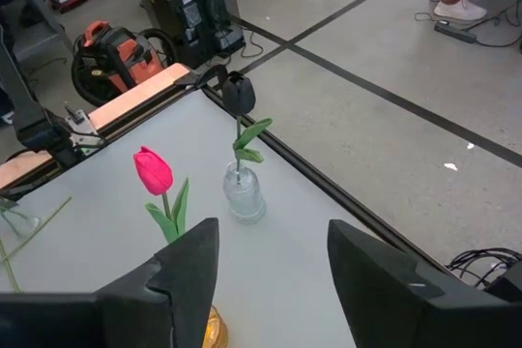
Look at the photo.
Q: How far do I shift left or right to line up with the red tulip at (153, 168) in centimetres?
A: I'd say 9.4cm left.
Q: How far is it from the fingertips to the narrower leaf at (246, 154) in centimetres?
A: About 29.6cm from the narrower leaf at (246, 154).
Q: I need the approach-axis distance from the fingertips to the red tulip at (153, 168). In centimetres, please.
A: That'd be 16.7cm.
